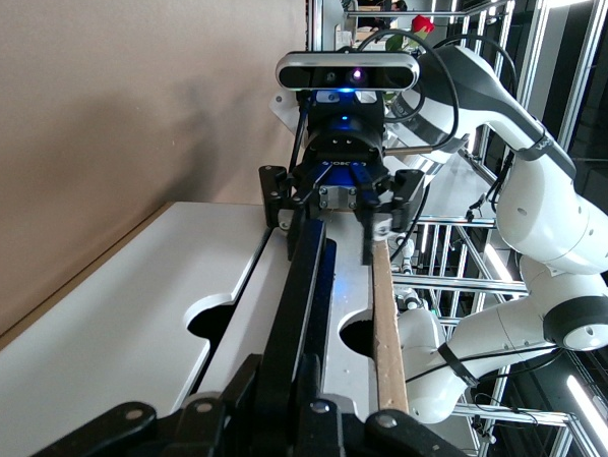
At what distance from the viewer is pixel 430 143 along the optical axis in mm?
440

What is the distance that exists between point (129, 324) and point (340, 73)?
0.227 metres

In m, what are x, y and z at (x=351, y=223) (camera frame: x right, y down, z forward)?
(0.041, -0.004, 0.342)

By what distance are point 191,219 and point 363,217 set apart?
0.152 m

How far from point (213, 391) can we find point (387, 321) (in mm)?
103

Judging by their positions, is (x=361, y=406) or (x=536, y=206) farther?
(x=536, y=206)

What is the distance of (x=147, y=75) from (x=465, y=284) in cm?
139.7

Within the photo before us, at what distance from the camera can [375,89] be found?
29.7 centimetres

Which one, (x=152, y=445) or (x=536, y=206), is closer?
(x=152, y=445)

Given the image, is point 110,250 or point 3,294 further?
point 110,250

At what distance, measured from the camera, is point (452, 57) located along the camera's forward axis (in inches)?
16.44

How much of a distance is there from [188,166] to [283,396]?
342 millimetres

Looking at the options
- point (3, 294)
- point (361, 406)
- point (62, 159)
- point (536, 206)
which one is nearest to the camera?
point (361, 406)

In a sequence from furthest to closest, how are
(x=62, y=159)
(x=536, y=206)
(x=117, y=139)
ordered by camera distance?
(x=536, y=206), (x=117, y=139), (x=62, y=159)

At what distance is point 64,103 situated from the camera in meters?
0.238

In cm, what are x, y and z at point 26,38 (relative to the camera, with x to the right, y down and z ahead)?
(-14.7, -10.1, 20.7)

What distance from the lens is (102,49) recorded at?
0.879ft

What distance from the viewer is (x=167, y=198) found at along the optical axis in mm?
382

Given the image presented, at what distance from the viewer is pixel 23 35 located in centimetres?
20.5

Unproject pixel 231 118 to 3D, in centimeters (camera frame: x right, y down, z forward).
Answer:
(-10.3, -15.6, 55.6)

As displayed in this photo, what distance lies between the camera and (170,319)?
0.775 ft

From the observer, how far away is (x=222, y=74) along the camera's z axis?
50.7cm

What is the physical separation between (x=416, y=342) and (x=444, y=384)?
99 millimetres
